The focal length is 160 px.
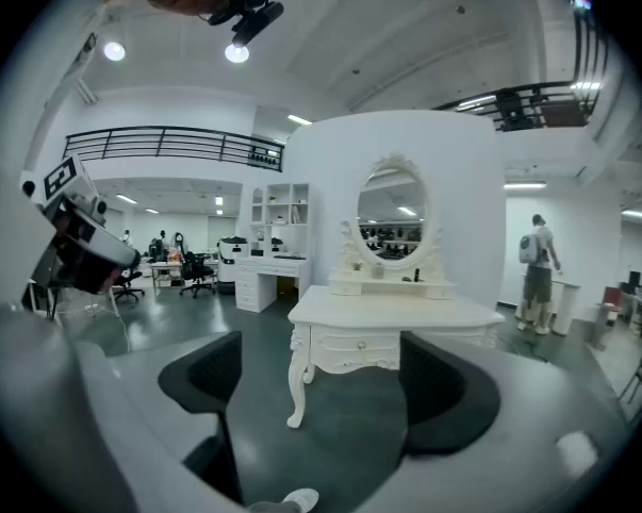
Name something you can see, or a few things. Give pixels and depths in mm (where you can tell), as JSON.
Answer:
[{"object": "oval mirror", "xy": [393, 215]}, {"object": "white tabletop", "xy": [404, 311], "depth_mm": 644}, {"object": "drawer", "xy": [340, 347], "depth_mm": 561}]

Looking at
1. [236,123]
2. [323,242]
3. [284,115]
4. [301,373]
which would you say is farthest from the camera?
[284,115]

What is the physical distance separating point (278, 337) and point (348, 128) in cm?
263.8

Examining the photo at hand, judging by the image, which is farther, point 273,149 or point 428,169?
point 273,149

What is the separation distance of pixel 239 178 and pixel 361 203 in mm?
3442

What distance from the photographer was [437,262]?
0.84 meters

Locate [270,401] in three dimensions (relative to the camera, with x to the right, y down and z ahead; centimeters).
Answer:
(-31.6, 93.2, 80.1)

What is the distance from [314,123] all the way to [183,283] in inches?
161.25

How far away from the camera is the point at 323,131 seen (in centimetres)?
219.4

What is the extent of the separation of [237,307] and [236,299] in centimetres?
11.5

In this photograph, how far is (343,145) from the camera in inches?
71.80

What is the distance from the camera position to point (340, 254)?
0.92 metres

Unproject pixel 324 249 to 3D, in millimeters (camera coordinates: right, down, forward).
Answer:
(42, -90, 2102)

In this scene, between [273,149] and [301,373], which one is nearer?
[301,373]

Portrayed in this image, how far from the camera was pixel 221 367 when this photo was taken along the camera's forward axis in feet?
0.20

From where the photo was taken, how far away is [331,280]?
2.719ft

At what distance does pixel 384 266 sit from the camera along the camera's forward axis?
0.89 m

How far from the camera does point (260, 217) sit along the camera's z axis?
234.1 centimetres
